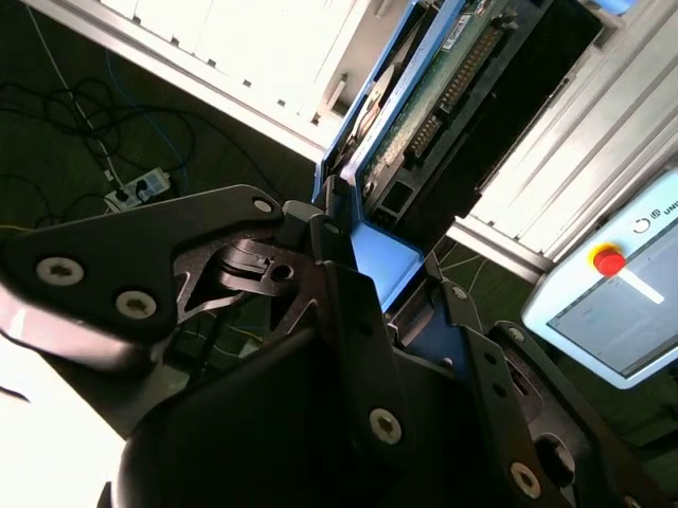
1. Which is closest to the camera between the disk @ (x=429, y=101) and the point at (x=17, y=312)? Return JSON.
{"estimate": "point at (x=17, y=312)"}
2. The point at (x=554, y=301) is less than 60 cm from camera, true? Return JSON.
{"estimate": true}
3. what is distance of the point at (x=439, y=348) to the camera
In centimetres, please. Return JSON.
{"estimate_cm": 10.8}
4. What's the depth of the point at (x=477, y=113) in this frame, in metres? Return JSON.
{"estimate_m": 0.115}
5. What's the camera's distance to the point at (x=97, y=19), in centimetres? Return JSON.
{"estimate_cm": 40.6}
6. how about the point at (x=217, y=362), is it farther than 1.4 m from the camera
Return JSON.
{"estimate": true}
